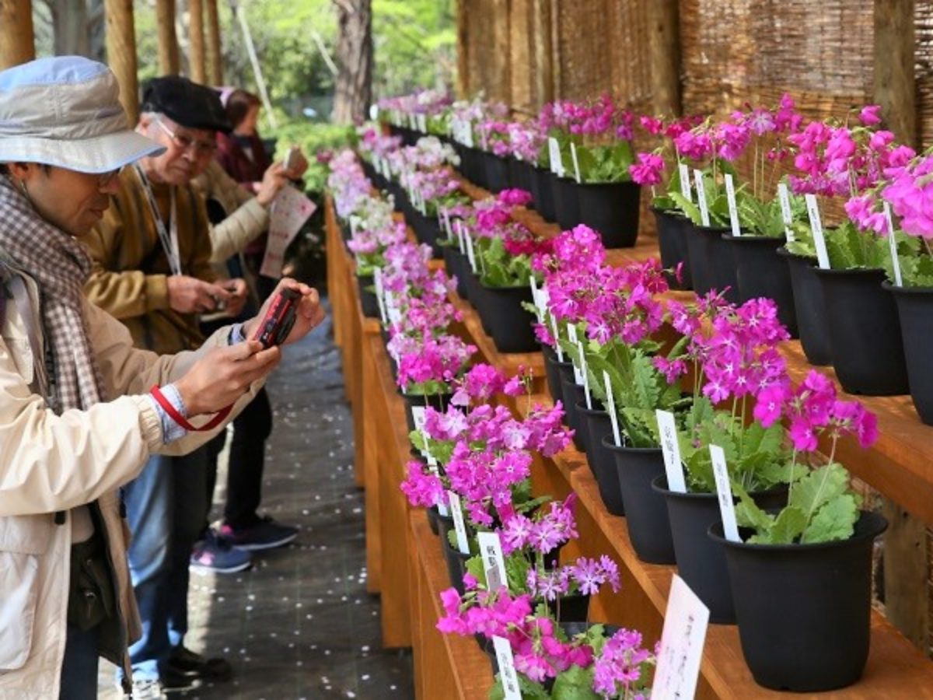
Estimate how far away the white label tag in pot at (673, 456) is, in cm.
211.1
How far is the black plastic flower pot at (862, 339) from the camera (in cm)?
222.3
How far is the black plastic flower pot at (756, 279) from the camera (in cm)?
275.0
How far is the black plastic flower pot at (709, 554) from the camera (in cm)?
207.8
